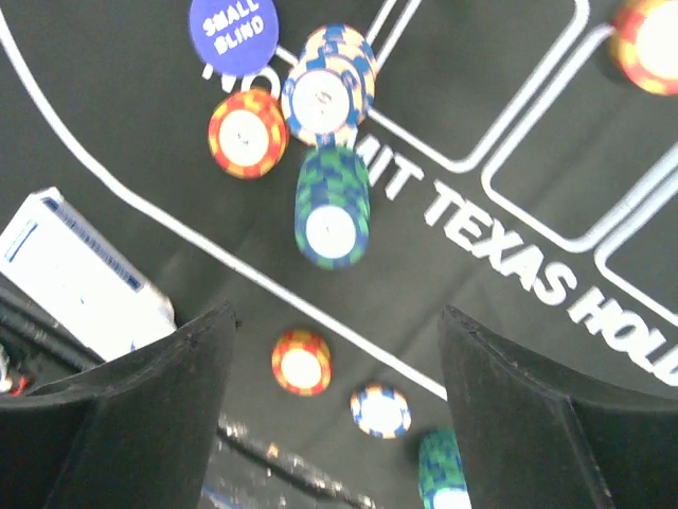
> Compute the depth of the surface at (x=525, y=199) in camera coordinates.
0.222 metres
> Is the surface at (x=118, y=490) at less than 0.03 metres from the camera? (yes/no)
no
